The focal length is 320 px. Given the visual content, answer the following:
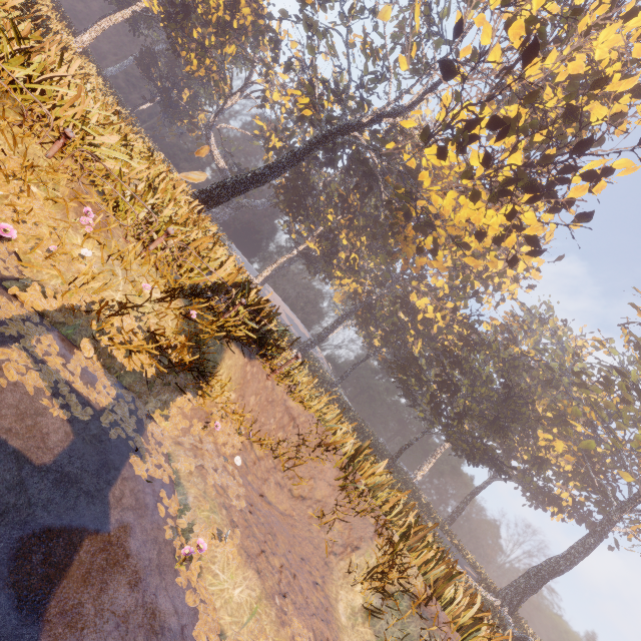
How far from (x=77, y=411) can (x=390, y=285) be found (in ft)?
142

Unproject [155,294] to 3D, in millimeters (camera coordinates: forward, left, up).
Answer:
(5699, 2930, 454)

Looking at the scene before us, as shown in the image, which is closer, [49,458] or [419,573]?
[49,458]

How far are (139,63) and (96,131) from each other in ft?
213

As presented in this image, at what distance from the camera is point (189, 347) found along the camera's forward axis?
6.16 meters

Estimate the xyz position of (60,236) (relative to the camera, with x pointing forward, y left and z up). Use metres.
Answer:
(5.00, 4.06, 1.31)

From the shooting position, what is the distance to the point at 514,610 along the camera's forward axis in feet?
85.4

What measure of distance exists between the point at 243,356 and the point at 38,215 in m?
4.27

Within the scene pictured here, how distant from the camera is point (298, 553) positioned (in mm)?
6125

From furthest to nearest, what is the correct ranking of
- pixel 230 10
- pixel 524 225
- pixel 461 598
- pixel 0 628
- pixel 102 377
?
pixel 524 225
pixel 230 10
pixel 461 598
pixel 102 377
pixel 0 628

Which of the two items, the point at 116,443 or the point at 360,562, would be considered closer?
the point at 116,443

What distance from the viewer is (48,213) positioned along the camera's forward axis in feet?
16.5

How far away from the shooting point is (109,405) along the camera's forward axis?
4.21 meters

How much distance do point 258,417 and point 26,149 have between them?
251 inches

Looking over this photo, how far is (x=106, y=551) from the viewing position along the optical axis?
288 cm

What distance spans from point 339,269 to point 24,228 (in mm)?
37432

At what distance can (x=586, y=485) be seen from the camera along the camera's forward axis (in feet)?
127

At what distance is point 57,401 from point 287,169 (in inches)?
710

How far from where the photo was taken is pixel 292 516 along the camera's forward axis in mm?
7125

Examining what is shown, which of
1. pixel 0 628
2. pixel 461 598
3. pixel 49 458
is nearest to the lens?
pixel 0 628

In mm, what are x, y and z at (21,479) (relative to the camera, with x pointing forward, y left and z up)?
(2598, 2423, -1287)

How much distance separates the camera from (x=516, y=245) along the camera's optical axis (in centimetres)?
4091

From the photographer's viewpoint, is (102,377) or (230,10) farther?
(230,10)
